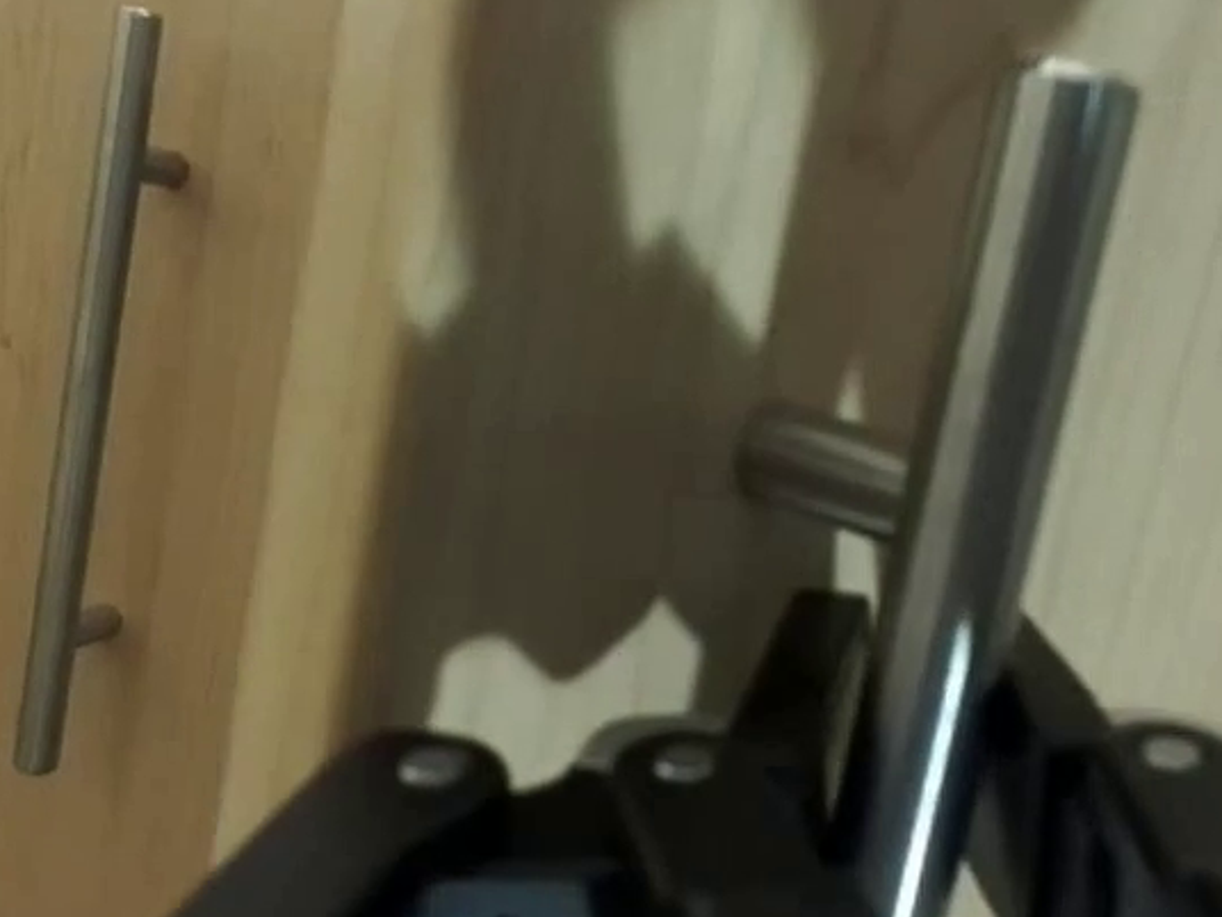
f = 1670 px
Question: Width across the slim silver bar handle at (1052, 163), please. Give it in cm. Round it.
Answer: ~1 centimeter.

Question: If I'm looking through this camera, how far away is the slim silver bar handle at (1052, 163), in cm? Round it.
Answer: ~13 centimeters.

